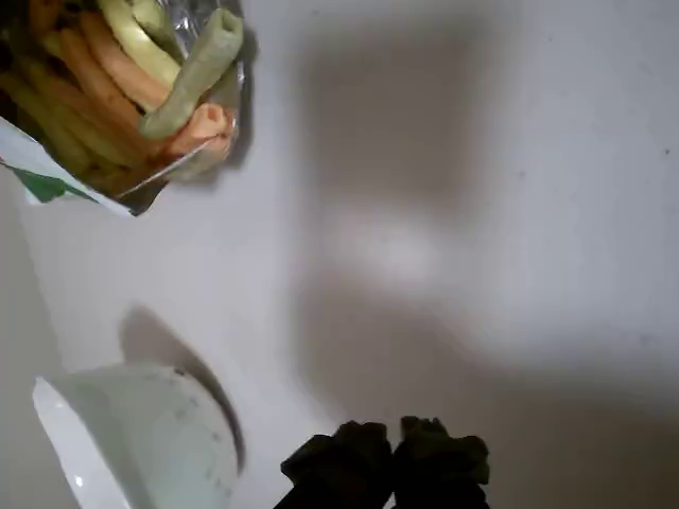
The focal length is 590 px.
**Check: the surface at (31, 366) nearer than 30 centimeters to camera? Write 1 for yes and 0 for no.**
0

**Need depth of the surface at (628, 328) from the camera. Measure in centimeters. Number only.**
11.9

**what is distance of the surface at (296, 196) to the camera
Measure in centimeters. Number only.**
17.0

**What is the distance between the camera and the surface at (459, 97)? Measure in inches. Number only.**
4.9

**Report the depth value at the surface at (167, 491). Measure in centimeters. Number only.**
17.3

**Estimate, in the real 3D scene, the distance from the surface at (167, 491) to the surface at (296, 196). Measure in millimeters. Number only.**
111

